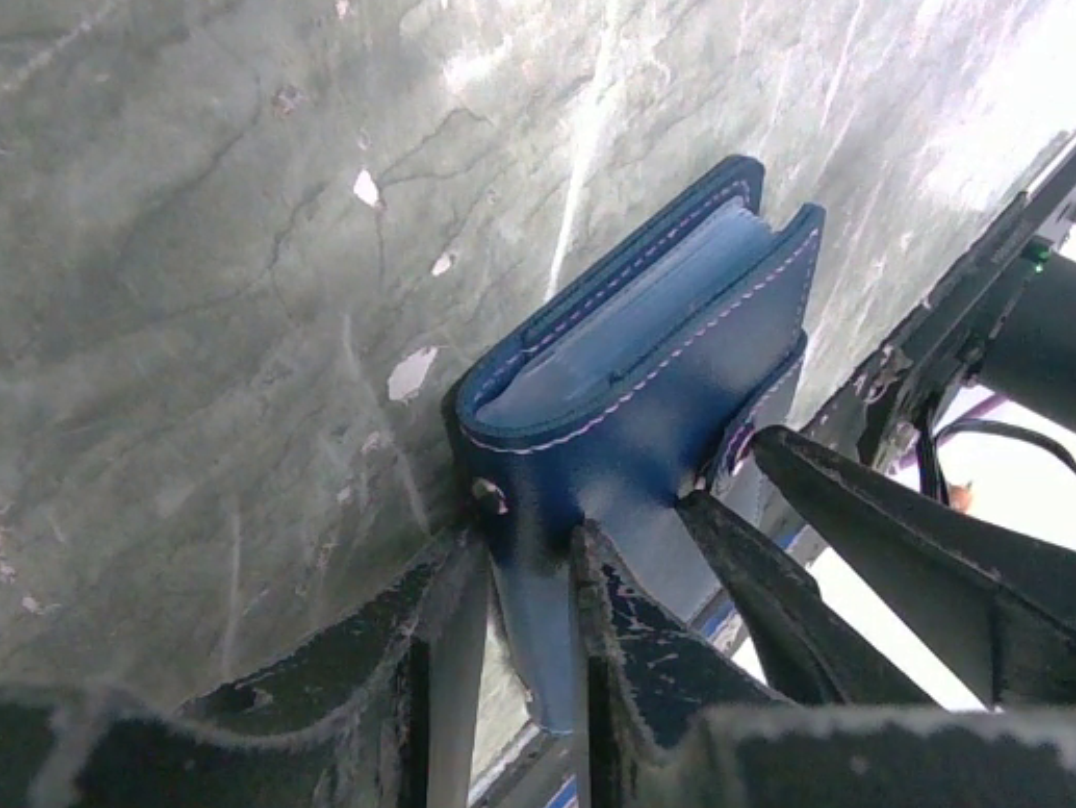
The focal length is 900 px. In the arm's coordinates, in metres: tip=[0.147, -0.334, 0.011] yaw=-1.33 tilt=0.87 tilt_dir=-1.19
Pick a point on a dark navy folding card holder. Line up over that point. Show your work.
Dark navy folding card holder: at (592, 450)
Going straight down, the gripper lands at: (524, 529)
Error right in the picture ≈ 0.006 m
Error up in the picture ≈ 0.020 m
Picture right, in the arm's axes = (cos(yaw), sin(yaw)) = (cos(-1.33), sin(-1.33)) = (0.238, -0.971)
Picture up, in the arm's axes = (-sin(yaw), cos(yaw)) = (0.971, 0.238)
Move = error right * picture right + error up * picture up = 0.006 * (0.238, -0.971) + 0.020 * (0.971, 0.238) = (0.021, -0.001) m
Goal = tip + move = (0.147, -0.334) + (0.021, -0.001) = (0.168, -0.335) m
Length of the move = sqrt(0.021^2 + (-0.001)^2) = 0.021 m
Lined up before moving (within 0.02 m)? 0.021 >= 0.02, so no
